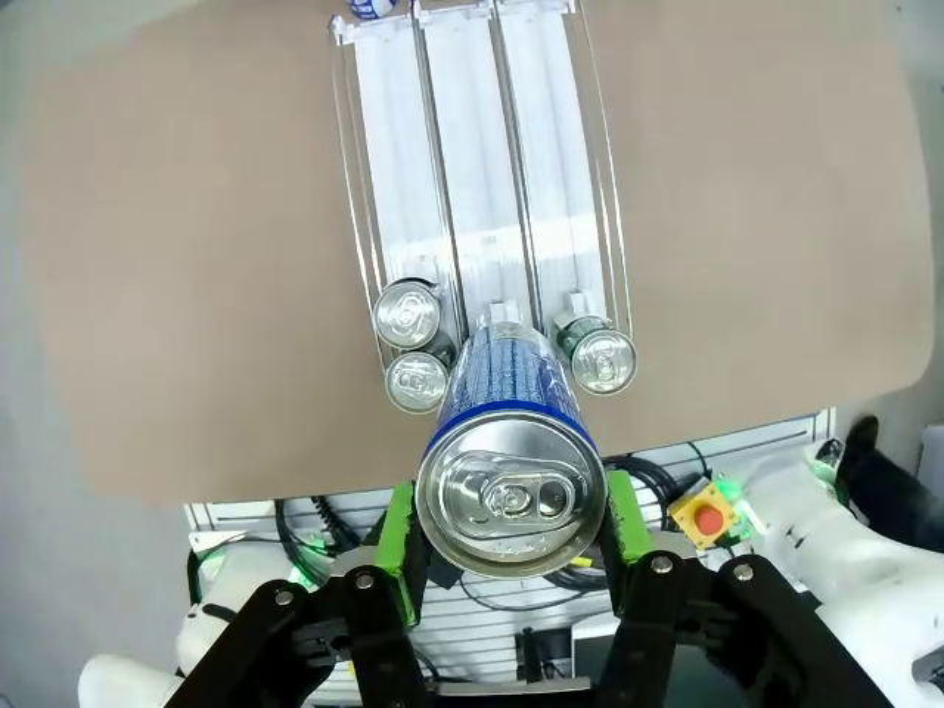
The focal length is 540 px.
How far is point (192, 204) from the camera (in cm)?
51.6
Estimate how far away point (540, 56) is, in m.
0.47
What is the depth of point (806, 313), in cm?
52.9
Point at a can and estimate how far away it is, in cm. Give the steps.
Position in the image: (512, 480)
Endpoints: (437, 427), (605, 486)
Span in the image = sqrt((605 - 437)^2 + (486 - 427)^2) = 178 px
Real span ≈ 4.7 cm
Depth = focal length * real span / span in the image = 540 * 4.7 / 178 = 14.3 cm
